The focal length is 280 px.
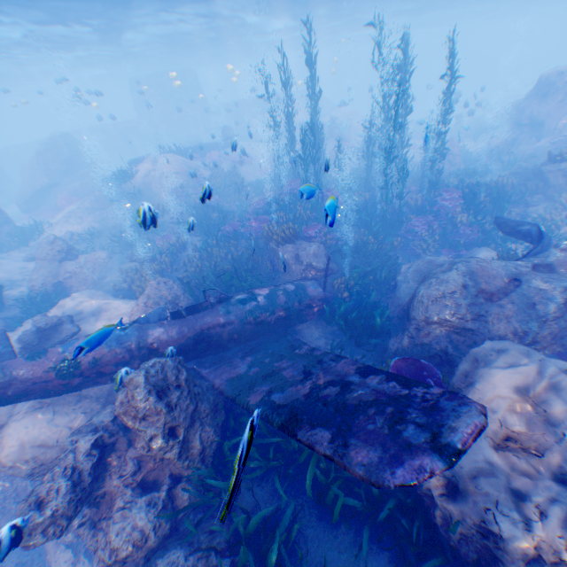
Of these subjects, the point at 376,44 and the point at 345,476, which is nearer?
the point at 345,476

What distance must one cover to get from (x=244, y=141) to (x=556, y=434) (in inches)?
1791

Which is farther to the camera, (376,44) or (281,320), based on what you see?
(376,44)

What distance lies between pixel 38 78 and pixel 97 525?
5828 cm

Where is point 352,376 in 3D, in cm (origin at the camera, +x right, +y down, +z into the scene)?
(129, 174, 532)

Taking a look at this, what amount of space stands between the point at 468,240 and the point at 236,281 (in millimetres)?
9907

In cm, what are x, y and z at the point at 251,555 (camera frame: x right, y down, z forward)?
(-49, 411, 428)

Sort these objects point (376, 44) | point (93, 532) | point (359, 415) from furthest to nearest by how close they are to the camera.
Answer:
point (376, 44)
point (93, 532)
point (359, 415)

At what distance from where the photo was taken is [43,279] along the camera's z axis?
1227 centimetres

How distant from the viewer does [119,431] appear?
588 centimetres

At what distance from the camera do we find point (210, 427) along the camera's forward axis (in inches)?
229

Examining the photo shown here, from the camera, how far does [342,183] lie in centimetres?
1741

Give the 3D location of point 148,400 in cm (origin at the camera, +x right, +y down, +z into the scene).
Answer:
(-239, 208, 502)

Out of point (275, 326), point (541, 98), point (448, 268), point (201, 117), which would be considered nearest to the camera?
point (448, 268)

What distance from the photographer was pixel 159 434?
16.5ft

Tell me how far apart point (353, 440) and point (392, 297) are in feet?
23.2

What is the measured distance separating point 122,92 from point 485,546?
10602cm

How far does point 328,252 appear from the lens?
1216 centimetres

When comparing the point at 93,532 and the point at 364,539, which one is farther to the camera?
the point at 93,532

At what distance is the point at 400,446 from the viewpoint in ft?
11.4

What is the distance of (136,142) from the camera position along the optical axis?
45625mm

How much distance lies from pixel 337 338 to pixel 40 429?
741 centimetres

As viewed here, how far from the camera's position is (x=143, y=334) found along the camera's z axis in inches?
276
